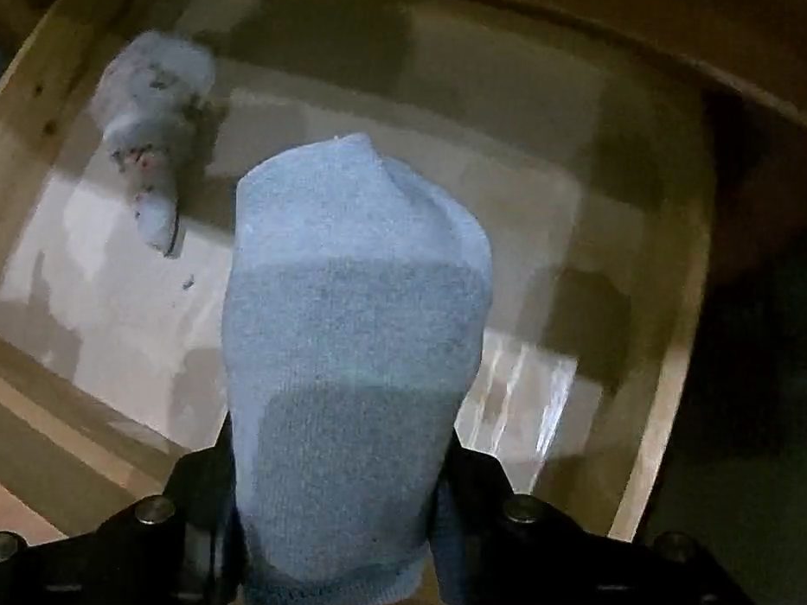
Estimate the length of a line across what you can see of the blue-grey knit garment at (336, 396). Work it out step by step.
True span ≈ 4.1 cm
Edge pixels: (225, 384), (459, 410)
Span in the image = √((459 − 225)² + (410 − 384)²) = 235 px
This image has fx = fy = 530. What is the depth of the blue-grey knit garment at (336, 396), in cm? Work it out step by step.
Distance = focal length × true span ÷ span in the image = 530 × 4.1 ÷ 235 = 9.2 cm
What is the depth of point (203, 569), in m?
0.07
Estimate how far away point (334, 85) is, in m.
0.29
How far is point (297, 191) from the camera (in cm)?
9.2
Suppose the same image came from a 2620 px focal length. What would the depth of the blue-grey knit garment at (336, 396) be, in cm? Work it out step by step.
Distance = focal length × true span ÷ span in the image = 2620 × 4.1 ÷ 235 = 45.7 cm
